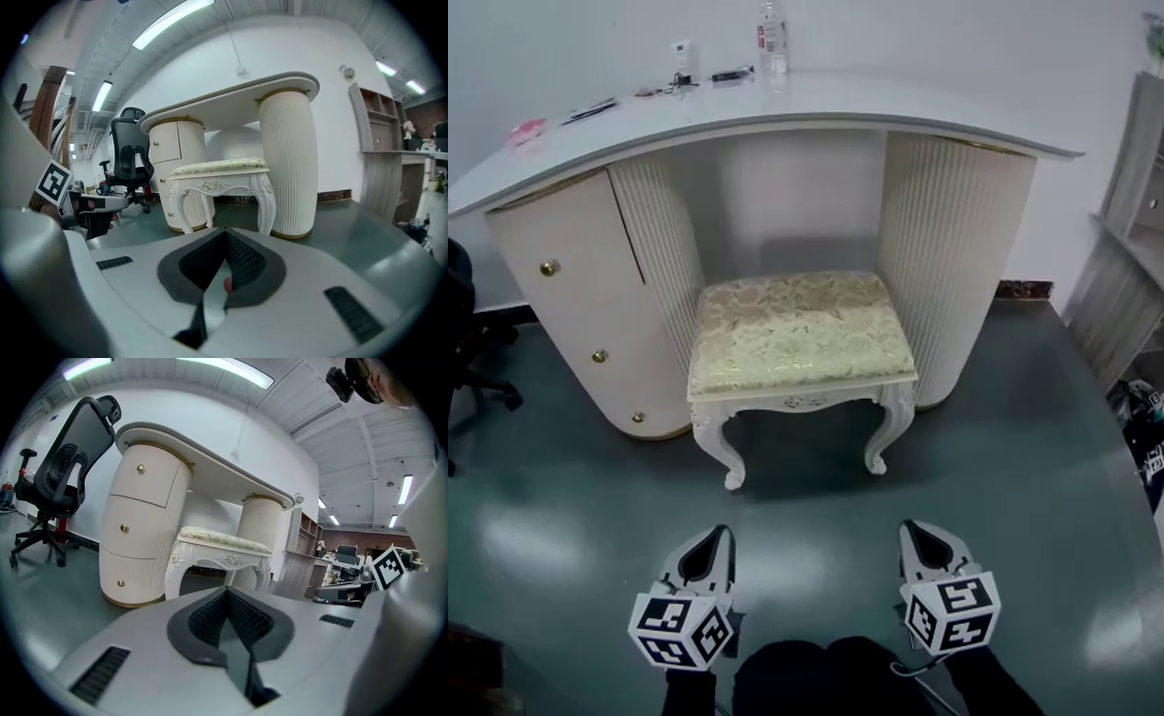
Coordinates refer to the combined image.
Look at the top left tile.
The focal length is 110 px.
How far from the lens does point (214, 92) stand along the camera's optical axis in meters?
0.352

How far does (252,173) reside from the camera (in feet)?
0.900

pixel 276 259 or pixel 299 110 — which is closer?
pixel 276 259

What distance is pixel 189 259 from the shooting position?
0.206 ft

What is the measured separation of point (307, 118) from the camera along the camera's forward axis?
31.8 cm

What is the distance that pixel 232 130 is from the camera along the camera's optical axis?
0.829 metres

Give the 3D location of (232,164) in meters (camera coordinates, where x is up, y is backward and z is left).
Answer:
(0.037, -0.288, -0.021)

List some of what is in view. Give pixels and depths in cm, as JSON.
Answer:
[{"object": "stool", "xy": [220, 168], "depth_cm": 29.9}]

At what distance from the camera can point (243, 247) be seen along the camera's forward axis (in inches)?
3.05

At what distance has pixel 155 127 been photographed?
1.577 feet

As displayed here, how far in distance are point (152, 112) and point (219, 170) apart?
45.4cm

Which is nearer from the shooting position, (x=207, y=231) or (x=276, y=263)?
(x=276, y=263)

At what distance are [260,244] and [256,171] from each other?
217mm

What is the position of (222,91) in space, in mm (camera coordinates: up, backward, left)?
(336, -344, 11)

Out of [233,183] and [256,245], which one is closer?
[256,245]

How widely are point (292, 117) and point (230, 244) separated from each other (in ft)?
1.460

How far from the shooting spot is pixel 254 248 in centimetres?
6.9

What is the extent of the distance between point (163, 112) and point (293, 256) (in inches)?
23.56
